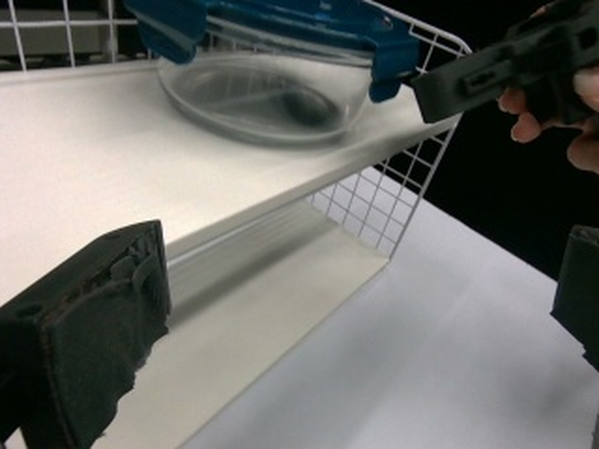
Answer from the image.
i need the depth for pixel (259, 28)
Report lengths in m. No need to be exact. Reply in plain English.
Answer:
Pixel (259, 28) has a depth from the camera of 0.18 meters.
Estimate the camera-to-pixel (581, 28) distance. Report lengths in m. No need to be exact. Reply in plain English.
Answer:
Measured from the camera, pixel (581, 28) is 0.17 meters away.
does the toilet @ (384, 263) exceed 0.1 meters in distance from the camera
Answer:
I don't see the toilet anywhere in the frame.
